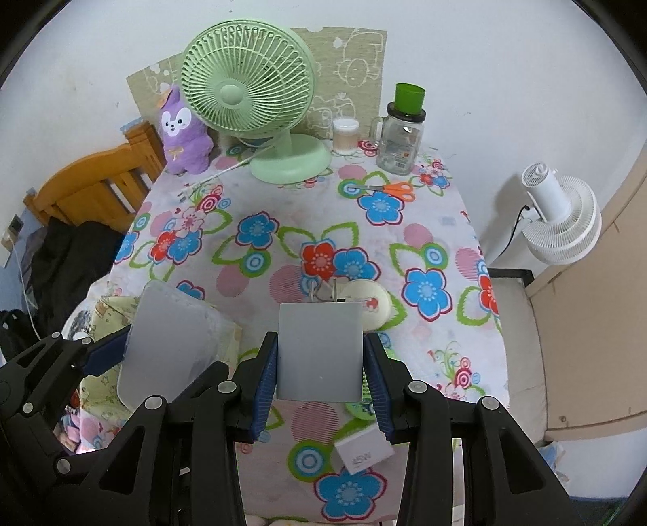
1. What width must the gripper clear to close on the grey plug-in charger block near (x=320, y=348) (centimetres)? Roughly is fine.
4 centimetres.
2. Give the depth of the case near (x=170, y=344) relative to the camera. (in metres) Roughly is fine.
0.11 metres.
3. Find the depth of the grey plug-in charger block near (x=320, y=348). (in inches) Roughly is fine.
4 inches.
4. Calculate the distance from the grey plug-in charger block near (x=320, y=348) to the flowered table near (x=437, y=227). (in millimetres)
371 millimetres.
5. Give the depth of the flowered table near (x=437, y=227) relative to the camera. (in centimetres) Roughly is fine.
39 centimetres.
